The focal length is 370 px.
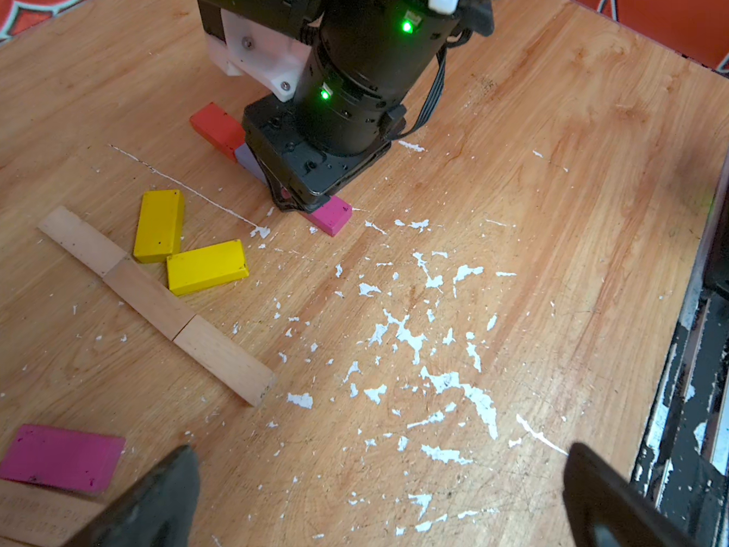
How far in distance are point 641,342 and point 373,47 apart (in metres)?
0.316

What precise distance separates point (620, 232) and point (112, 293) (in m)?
0.463

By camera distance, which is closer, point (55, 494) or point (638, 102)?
point (55, 494)

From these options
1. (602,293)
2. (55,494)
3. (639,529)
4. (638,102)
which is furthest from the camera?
(638,102)

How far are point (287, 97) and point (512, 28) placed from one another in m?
0.396

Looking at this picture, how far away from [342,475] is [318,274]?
14.4 cm

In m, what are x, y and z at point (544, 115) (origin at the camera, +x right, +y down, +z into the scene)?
(0.212, -0.174, 0.411)

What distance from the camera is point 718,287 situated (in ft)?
1.086

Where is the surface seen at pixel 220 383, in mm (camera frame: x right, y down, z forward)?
(-105, 76, 280)

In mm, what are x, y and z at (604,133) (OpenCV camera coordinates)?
(280, -153, 406)

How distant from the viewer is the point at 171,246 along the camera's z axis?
12.07 inches

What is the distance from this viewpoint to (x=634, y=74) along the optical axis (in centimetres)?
45.2

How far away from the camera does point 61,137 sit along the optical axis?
35.7 cm

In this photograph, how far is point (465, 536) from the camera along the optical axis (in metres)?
0.250

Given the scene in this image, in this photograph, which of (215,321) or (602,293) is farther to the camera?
(602,293)

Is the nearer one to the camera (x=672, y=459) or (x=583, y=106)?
(x=672, y=459)

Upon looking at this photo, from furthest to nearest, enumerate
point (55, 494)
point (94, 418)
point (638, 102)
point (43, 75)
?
1. point (638, 102)
2. point (43, 75)
3. point (94, 418)
4. point (55, 494)

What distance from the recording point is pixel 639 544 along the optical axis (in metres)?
0.068

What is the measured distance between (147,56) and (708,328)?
62.3cm

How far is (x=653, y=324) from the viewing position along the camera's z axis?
1.040ft

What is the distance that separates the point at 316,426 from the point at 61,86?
41.0 cm

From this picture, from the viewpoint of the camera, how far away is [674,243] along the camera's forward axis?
1.157 ft

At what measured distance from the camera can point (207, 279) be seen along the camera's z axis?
297 millimetres
